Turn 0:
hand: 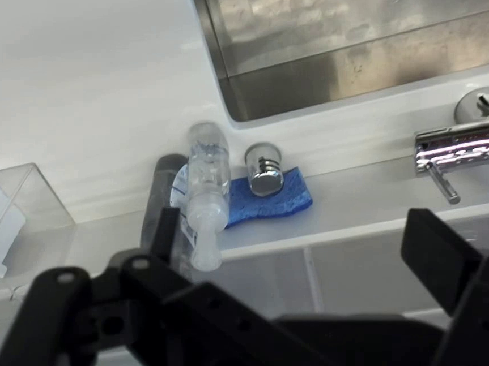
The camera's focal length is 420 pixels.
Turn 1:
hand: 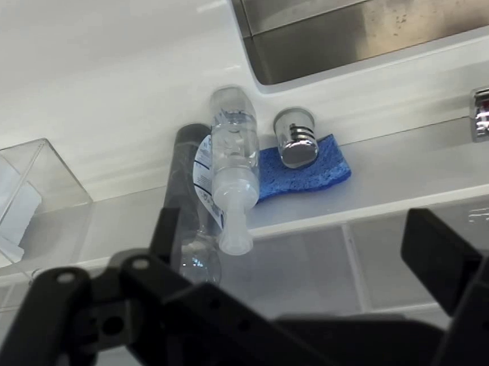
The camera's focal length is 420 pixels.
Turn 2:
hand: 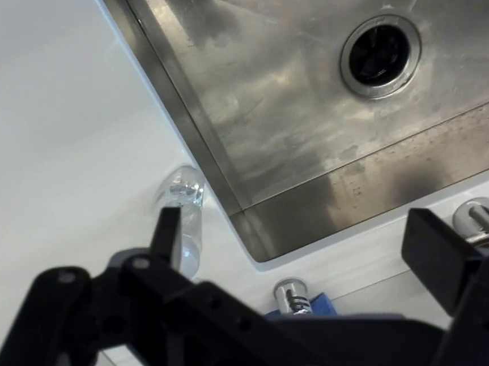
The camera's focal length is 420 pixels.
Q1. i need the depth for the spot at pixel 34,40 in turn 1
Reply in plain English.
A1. That's 39.9 cm.

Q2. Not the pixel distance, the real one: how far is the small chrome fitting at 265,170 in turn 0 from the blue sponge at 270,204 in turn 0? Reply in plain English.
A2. It's about 4.2 cm.

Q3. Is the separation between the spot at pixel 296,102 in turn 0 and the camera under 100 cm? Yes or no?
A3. Yes

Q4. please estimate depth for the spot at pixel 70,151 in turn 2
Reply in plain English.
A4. It's about 44.6 cm away.

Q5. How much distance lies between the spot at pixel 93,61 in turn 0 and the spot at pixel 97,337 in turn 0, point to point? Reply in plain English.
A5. Around 38.8 cm, point to point.

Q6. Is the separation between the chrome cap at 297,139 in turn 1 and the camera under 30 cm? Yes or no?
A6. No

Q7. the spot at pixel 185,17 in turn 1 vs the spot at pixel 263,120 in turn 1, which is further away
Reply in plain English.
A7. I'd go with the spot at pixel 263,120 in turn 1.

